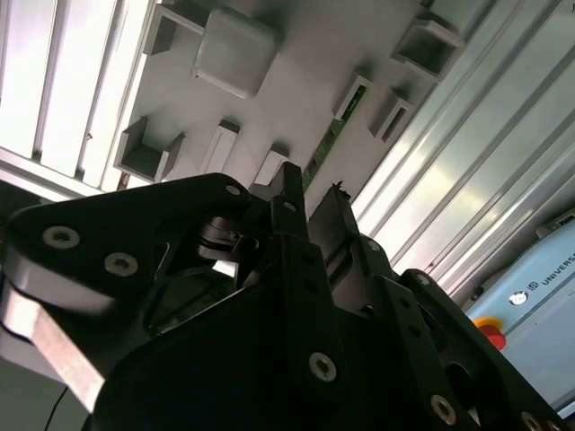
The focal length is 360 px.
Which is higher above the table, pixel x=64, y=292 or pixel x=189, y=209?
pixel x=64, y=292

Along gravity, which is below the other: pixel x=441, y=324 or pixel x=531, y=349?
pixel x=531, y=349

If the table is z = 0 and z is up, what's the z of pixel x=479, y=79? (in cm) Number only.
0.0

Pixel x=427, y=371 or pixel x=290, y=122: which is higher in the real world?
pixel x=427, y=371

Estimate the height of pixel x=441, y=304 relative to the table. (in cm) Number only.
21.6

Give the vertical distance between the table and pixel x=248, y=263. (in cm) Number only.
20.8

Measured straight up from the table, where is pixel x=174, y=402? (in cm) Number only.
26.2

